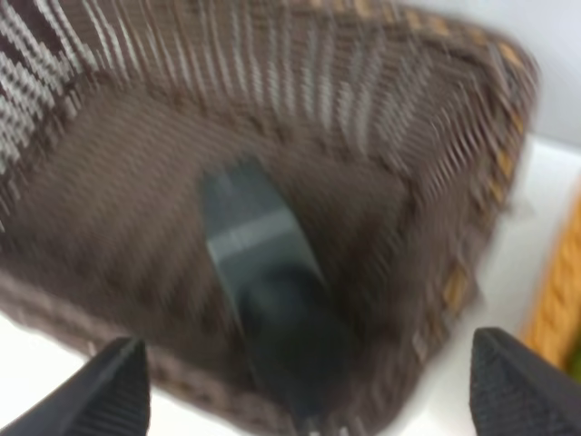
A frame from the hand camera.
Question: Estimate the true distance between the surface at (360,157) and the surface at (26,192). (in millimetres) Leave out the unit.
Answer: 213

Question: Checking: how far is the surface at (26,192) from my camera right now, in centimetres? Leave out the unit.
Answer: 35.2

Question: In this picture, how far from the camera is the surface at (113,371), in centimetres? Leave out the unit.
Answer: 11.5

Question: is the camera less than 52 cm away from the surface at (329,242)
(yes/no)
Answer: yes

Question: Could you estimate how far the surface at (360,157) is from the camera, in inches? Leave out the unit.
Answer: 13.4

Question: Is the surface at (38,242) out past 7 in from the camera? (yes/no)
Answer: yes

